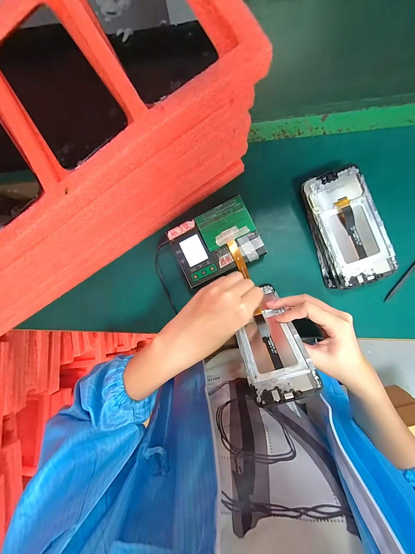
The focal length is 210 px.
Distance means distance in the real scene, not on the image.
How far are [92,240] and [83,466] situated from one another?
0.268 meters

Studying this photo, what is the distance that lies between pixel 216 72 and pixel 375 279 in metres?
0.298

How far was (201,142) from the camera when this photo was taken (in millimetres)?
220

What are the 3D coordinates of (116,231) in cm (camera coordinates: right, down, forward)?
(-12.7, -6.4, 29.4)

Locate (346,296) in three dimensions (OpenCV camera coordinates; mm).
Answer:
(601, 81, 906)

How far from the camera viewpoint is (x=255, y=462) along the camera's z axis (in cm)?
22.5

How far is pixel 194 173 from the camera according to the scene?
275 millimetres

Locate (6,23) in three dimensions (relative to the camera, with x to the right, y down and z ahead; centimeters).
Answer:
(-19.5, -24.6, 20.4)

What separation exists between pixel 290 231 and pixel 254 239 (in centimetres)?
7.1

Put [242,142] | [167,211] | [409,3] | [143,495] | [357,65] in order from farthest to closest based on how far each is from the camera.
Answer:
[357,65] > [409,3] > [167,211] > [242,142] > [143,495]

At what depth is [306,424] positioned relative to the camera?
0.278 metres

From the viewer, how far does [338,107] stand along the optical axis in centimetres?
31.9

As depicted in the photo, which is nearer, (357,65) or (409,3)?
(409,3)

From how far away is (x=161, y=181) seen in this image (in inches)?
9.67

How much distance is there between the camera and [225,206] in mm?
307

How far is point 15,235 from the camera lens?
193 millimetres

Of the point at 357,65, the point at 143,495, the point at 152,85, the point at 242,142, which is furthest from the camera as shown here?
the point at 357,65

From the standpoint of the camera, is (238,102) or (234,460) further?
(234,460)

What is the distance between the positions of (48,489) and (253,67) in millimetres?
452

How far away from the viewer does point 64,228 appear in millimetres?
221

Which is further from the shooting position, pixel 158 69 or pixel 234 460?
pixel 234 460

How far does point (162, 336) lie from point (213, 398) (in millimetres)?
173

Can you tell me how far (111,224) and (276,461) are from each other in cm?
33.8
